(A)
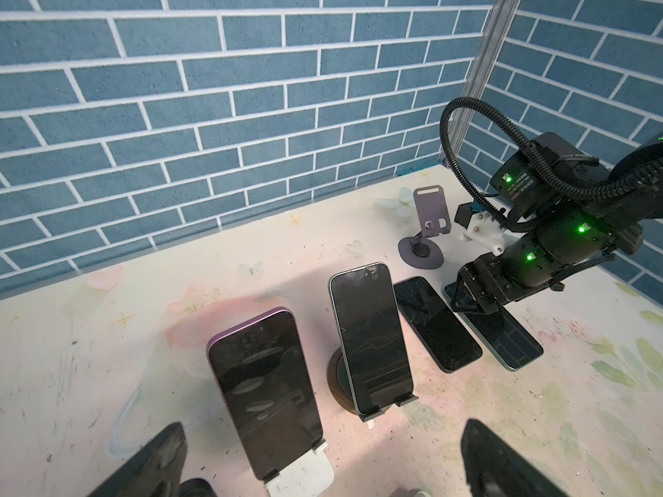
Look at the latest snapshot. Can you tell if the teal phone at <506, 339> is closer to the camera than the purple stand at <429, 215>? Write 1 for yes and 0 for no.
1

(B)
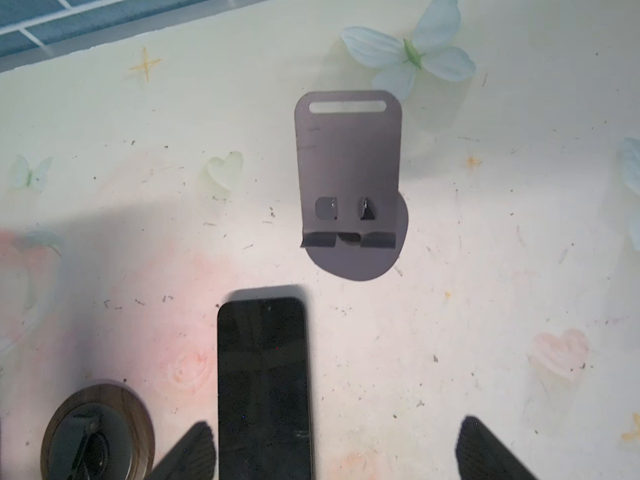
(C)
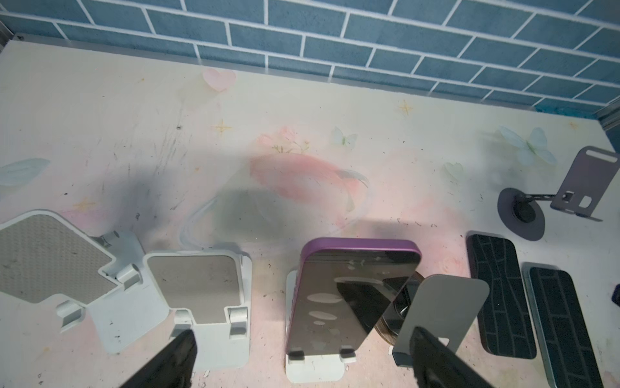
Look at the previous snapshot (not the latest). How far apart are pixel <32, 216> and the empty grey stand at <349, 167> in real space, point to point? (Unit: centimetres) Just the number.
31.6

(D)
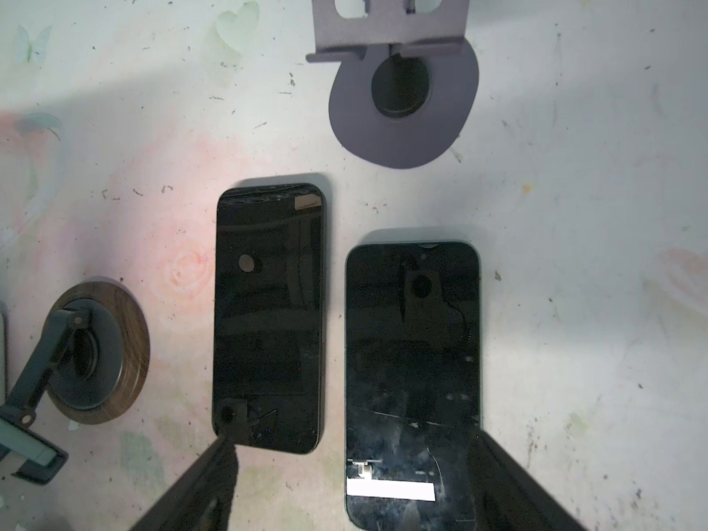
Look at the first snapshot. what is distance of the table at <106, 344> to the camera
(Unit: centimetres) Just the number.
35.9

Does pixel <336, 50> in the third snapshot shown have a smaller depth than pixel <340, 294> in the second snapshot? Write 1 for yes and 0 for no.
0

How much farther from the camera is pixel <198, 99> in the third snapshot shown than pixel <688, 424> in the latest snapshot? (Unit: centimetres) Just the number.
20.0

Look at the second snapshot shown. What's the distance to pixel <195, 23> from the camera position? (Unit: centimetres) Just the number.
33.6

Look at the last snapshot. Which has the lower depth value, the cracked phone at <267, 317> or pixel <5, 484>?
cracked phone at <267, 317>

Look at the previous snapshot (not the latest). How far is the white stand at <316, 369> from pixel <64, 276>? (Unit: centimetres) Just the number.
24.7

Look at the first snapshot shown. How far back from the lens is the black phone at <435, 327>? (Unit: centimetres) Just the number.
41.2

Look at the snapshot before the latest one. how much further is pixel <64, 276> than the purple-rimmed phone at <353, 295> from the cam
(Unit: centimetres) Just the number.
3.8

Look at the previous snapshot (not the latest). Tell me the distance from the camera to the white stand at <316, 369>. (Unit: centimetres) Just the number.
23.8

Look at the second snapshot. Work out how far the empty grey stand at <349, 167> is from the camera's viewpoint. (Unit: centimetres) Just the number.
19.8

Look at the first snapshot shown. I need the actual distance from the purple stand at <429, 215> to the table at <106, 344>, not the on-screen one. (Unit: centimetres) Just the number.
50.8

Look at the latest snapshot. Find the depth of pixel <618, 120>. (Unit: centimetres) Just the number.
15.8

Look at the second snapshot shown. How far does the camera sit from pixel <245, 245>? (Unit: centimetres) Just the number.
28.7

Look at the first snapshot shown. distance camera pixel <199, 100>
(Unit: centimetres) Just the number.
41.2

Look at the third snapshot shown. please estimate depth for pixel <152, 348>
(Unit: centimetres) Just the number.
23.1

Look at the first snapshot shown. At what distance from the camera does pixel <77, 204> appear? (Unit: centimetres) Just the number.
40.8

